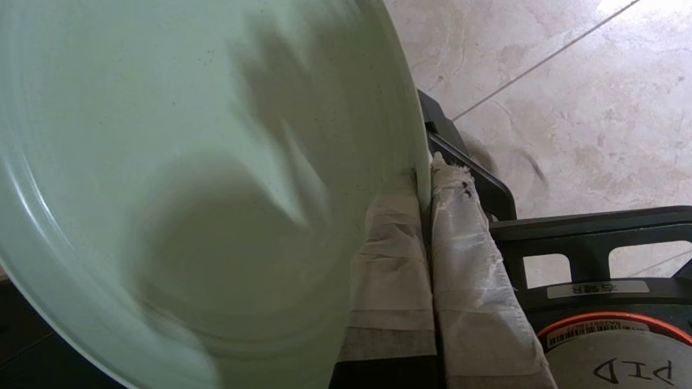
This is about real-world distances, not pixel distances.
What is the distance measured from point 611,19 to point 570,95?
0.099 m

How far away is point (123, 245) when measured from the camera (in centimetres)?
19.9

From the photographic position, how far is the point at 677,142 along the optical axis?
53.7 cm

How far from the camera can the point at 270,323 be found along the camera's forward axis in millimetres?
185

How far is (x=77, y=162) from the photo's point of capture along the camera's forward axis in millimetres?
192

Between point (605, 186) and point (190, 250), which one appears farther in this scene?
point (605, 186)

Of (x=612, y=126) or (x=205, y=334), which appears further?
(x=612, y=126)

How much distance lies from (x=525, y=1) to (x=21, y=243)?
56.4 centimetres

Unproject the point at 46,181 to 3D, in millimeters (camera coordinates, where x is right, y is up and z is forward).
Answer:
(-119, 5, 191)

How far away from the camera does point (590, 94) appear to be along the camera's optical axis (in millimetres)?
555

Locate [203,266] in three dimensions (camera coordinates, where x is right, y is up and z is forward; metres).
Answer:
(-0.060, -0.030, 0.195)

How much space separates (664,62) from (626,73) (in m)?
0.043

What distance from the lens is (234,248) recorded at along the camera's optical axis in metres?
0.189

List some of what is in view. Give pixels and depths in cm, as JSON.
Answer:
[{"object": "tiled floor", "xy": [639, 90], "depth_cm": 53.4}]

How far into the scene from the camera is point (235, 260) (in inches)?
7.48

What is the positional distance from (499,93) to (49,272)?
1.781 ft

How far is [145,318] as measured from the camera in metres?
0.197
